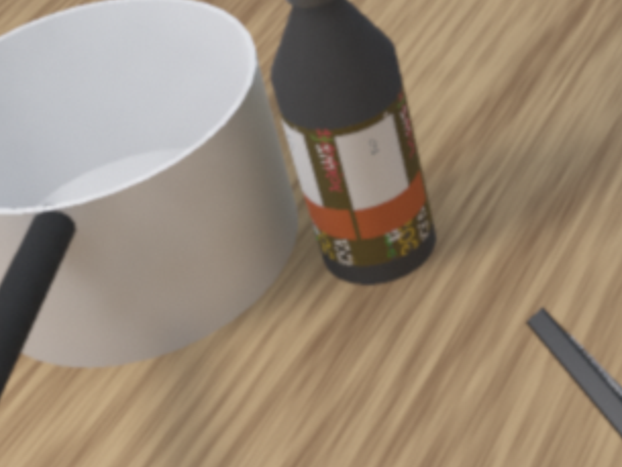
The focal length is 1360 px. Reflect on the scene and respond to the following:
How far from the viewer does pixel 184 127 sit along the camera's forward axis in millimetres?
885

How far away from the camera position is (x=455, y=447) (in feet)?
2.17

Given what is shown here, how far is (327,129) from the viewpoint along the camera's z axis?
27.31 inches

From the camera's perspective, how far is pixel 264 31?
0.99 metres

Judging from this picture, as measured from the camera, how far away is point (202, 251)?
73.0cm

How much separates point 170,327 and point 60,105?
0.644ft

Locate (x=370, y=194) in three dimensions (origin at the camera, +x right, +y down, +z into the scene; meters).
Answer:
(0.031, -0.020, 0.720)

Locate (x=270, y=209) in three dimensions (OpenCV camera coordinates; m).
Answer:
(-0.023, -0.014, 0.765)

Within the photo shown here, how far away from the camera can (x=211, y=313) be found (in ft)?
2.47

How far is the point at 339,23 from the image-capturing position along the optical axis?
0.68m

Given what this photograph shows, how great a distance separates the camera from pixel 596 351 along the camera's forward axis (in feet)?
2.25

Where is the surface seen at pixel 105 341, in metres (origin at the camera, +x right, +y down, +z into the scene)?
(-0.111, 0.058, 0.746)

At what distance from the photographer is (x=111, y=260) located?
27.91 inches
